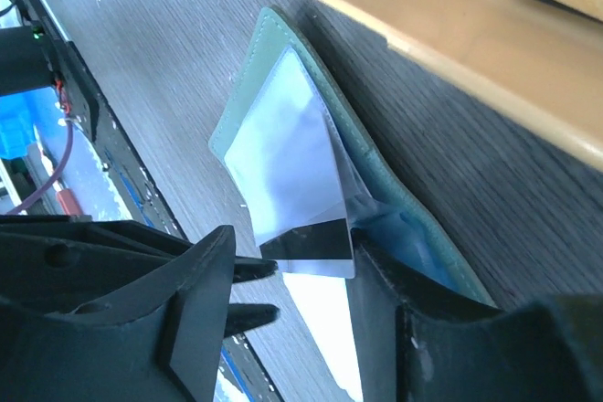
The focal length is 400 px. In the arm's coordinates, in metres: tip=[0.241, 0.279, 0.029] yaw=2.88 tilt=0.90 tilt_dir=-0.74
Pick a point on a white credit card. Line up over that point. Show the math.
White credit card: pixel (291, 159)
Spot straight below the gripper: (291, 233)
Error right in the picture ≈ -0.008 m
Error up in the picture ≈ 0.026 m
Picture right, in the arm's axes = (cos(yaw), sin(yaw)) = (cos(2.88), sin(2.88)) = (-0.966, 0.259)
Picture up, in the arm's axes = (-sin(yaw), cos(yaw)) = (-0.259, -0.966)
Move = error right × picture right + error up × picture up = -0.008 × (-0.966, 0.259) + 0.026 × (-0.259, -0.966) = (0.001, -0.027) m
New position = tip + move = (0.241, 0.279) + (0.001, -0.027) = (0.242, 0.252) m
Length of the move = √(0.001² + (-0.027)²) = 0.027 m
Lined up before moving (within 0.02 m)? 0.027 ≥ 0.02, so no
